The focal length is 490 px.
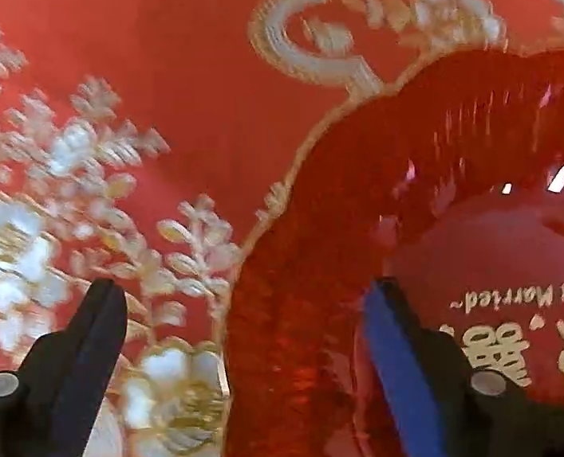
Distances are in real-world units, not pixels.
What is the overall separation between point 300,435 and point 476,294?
75 millimetres

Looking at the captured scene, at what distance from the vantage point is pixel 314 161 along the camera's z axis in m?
0.14

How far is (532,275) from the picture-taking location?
0.16 m

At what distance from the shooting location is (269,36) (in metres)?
0.21

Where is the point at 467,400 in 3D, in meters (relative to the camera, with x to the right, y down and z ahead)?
(0.033, 0.031, 0.079)

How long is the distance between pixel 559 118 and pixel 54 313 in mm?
200

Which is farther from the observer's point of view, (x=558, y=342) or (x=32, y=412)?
(x=558, y=342)

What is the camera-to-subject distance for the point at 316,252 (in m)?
0.15

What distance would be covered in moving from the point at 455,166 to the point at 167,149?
0.11 meters

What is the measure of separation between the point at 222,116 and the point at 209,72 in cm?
2.5

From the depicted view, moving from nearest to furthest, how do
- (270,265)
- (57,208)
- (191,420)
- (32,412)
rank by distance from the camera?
(32,412) → (270,265) → (191,420) → (57,208)

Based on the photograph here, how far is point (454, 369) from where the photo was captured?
87 millimetres

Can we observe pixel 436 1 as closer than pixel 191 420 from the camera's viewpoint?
No

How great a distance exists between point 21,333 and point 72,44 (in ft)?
0.47

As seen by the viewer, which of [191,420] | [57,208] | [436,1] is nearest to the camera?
[191,420]

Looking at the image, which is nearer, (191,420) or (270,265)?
(270,265)

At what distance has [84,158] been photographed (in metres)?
0.19

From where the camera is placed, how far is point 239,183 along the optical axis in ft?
0.61

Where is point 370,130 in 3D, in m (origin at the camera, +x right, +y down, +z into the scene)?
(0.027, -0.029, 0.143)

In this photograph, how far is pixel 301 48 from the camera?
206 millimetres

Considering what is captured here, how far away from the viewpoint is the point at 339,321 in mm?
161

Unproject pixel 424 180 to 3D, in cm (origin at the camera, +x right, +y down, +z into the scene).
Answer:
(4.8, -1.5, 16.0)

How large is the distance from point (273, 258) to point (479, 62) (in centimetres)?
9.0
